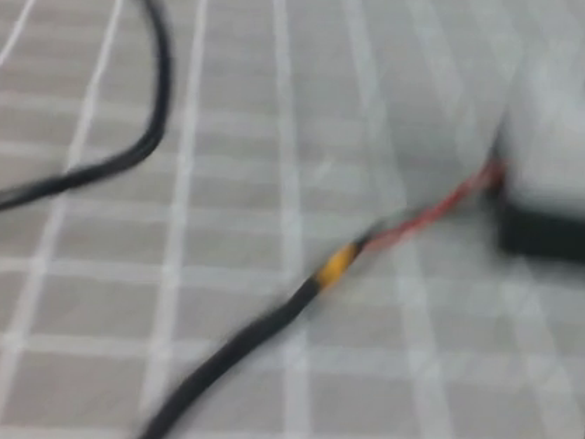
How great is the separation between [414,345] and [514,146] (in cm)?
9.5

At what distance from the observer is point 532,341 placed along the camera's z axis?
0.33 m

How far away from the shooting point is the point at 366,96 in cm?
47.8

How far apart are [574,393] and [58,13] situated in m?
0.37

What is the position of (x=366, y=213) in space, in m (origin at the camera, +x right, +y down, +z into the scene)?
(0.034, -0.003, 0.386)

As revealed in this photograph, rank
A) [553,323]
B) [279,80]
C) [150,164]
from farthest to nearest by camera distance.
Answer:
[279,80]
[150,164]
[553,323]

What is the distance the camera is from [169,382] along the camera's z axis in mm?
292

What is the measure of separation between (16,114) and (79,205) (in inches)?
3.18

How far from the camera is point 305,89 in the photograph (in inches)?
18.72

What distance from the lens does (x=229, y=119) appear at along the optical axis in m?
0.44

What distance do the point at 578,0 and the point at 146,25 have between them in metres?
0.33

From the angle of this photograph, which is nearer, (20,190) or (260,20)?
(20,190)

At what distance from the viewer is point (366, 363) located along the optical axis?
0.31m

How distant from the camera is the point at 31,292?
0.32 meters

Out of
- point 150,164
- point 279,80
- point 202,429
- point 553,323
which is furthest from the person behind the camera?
point 279,80

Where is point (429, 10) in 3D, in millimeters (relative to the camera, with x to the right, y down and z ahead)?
(94, -144, 587)

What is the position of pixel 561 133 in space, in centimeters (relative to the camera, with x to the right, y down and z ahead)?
(10.5, -3.3, 32.9)

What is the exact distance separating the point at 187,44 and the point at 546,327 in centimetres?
27.5

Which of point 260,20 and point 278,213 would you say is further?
point 260,20

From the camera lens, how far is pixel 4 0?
20.67 inches

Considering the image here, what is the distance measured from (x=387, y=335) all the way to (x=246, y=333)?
0.182ft

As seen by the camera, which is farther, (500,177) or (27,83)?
(27,83)

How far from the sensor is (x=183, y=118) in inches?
17.11
